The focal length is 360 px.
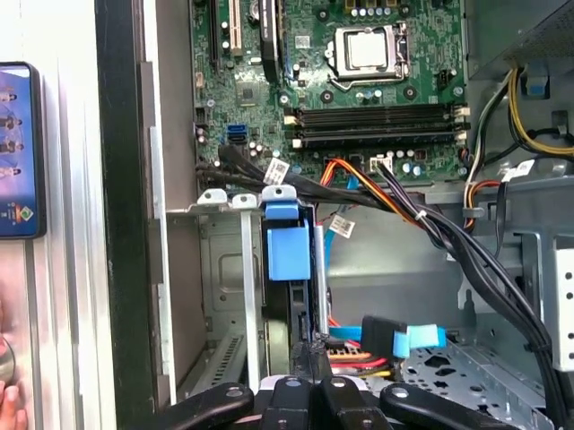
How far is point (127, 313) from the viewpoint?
16.5 cm

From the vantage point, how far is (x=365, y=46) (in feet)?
1.035

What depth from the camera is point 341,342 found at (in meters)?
0.222

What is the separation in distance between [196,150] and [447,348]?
0.283 m

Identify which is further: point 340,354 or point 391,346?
point 340,354

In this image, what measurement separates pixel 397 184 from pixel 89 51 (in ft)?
1.042

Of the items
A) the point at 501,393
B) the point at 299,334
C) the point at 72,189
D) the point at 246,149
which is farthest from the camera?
the point at 72,189

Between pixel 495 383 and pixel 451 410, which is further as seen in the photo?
pixel 495 383

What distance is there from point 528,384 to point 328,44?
31.2 cm

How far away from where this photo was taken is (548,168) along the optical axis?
23.0 cm

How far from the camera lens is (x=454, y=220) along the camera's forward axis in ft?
1.091

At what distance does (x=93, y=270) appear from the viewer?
34.5 centimetres

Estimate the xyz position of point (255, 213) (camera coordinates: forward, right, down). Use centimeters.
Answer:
(18.7, -1.7, -0.3)

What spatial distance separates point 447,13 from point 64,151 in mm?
384

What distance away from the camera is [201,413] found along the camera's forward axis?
0.314ft

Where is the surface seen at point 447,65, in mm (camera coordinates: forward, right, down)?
(319, 146, -139)

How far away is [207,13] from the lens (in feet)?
1.052

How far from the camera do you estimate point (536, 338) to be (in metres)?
0.205

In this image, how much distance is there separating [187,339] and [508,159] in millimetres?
321

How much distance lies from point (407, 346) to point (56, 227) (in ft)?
1.144

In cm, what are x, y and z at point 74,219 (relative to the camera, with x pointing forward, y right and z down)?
(34.4, -20.7, 0.1)

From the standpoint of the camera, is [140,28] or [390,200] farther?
[390,200]

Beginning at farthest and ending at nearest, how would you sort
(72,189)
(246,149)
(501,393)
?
1. (72,189)
2. (246,149)
3. (501,393)
